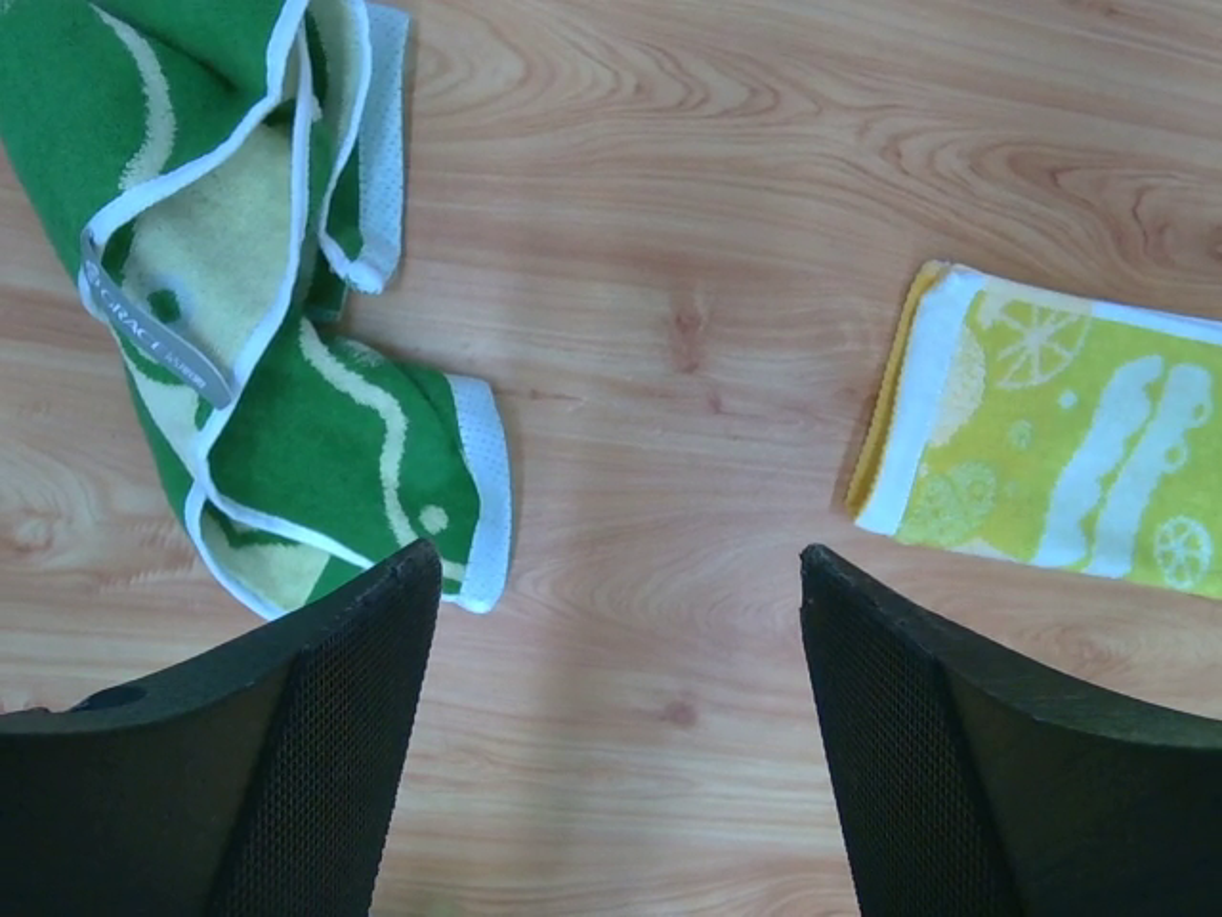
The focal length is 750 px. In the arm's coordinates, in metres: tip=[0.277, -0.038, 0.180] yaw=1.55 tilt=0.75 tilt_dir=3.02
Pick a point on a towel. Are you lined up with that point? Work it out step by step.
Towel: at (1045, 434)
Going straight down, the gripper lands at: (587, 465)
Offset right in the image ~ 0.200 m
Offset up in the image ~ 0.013 m
Image right, in the arm's axes = (cos(yaw), sin(yaw)) = (cos(1.55), sin(1.55)) = (0.021, 1.000)
Image up, in the arm's axes = (-sin(yaw), cos(yaw)) = (-1.000, 0.021)
Move = offset right * image right + offset up * image up = 0.200 * (0.021, 1.000) + 0.013 * (-1.000, 0.021) = (-0.009, 0.200) m
New position = tip + move = (0.277, -0.038) + (-0.009, 0.200) = (0.268, 0.162) m
Distance to move = sqrt((-0.009)**2 + 0.200**2) = 0.200 m
Lined up (within 0.02 m)? 0.200 >= 0.02, so no
